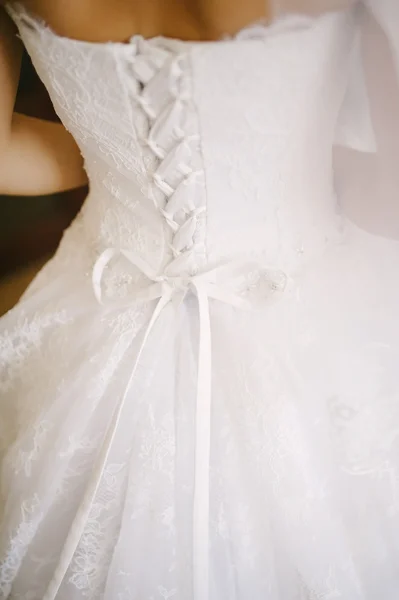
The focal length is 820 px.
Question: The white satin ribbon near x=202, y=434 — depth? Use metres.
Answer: 0.905m.

